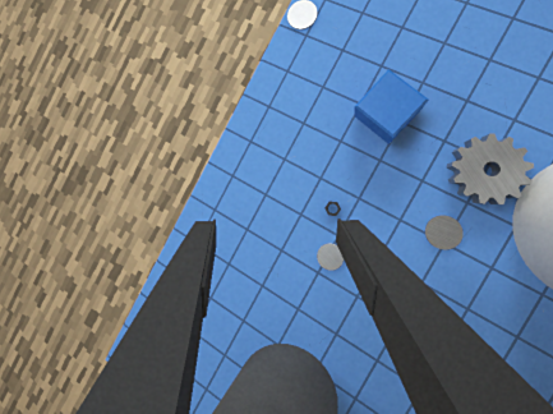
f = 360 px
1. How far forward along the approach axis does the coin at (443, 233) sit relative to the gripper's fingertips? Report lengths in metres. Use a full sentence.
Looking down the gripper's axis, the fingertips are behind the coin at (443, 233) by 0.101 m.
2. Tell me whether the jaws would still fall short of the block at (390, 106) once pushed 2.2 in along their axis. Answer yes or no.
yes
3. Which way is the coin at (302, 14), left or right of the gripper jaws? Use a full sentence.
In this image, the coin at (302, 14) sits on the gripper's right.
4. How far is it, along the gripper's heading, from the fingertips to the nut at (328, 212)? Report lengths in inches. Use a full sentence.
The along-axis distance from the fingertips to the nut at (328, 212) works out to 4.8 in.
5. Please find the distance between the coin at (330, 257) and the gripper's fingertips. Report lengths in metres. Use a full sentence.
Right now, the coin at (330, 257) is 0.148 m from the gripper tips.
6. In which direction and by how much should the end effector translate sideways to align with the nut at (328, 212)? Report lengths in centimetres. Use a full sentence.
The sideways correction needed to align the end effector with the nut at (328, 212) is 4.8 cm to the right.
